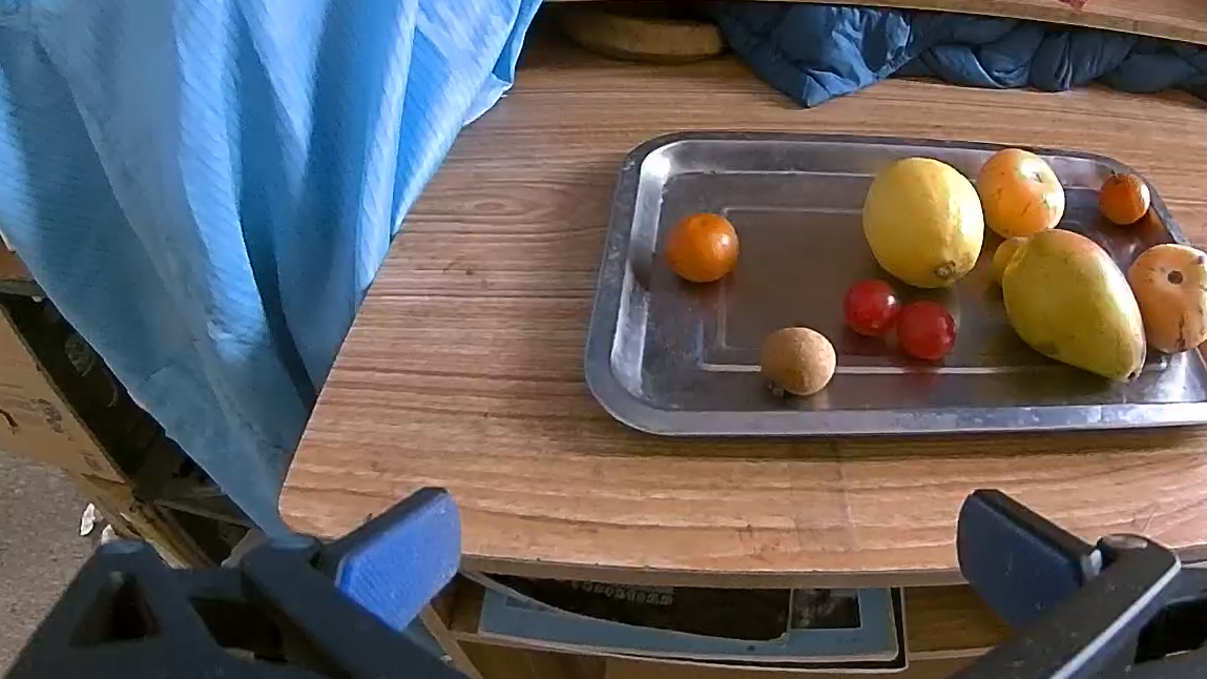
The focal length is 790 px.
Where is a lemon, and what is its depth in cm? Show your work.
Position in the image: (923, 220)
Opposite edges: (923, 158), (923, 288)
Span in the image = 288 - 158 = 130 px
Actual span: about 5.8 cm
Distance = focal length * actual span / span in the image = 790 * 5.8 / 130 = 35.2 cm
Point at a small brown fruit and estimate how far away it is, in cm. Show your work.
Position in the image: (797, 362)
Opposite edges: (761, 362), (836, 362)
Span in the image = 836 - 761 = 75 px
Actual span: about 2.9 cm
Distance = focal length * actual span / span in the image = 790 * 2.9 / 75 = 30.5 cm
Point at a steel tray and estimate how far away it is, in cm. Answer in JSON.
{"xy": [671, 388], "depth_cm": 31.2}
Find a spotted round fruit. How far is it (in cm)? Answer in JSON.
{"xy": [1176, 296], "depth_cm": 29.9}
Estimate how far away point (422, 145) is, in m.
0.398
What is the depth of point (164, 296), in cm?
38.3
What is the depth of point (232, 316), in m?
0.346
